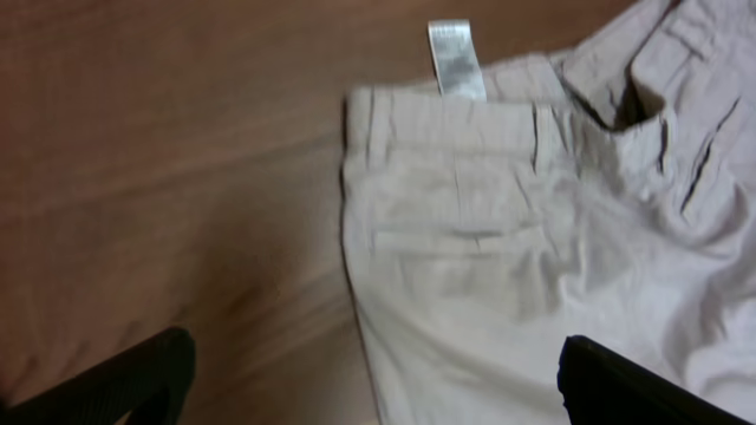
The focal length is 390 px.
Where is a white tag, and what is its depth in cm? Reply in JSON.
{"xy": [455, 59], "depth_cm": 30.9}
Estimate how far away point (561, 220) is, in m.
0.316
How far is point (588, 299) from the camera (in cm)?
31.6
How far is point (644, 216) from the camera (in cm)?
32.9
